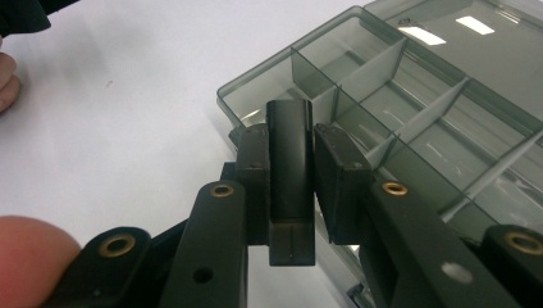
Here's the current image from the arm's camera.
The small dark clasp seen at (292, 173) and the surface at (255, 188) sit about 18mm from each other.
The surface at (167, 190) has a depth from the camera of 203mm.
Checking the small dark clasp seen at (292, 173) against the surface at (204, 132), the farther from the camera turns out to be the surface at (204, 132).
The estimated distance from the surface at (423, 31) to the surface at (511, 170) is 136mm.
From the lens, the surface at (368, 118) is about 170mm away.
Of the surface at (423, 31) and the surface at (447, 207), the shallower in depth is the surface at (447, 207).
Between the surface at (204, 132) and the surface at (368, 118), the distance is 125mm.
The camera depth at the surface at (511, 170) is 182mm.
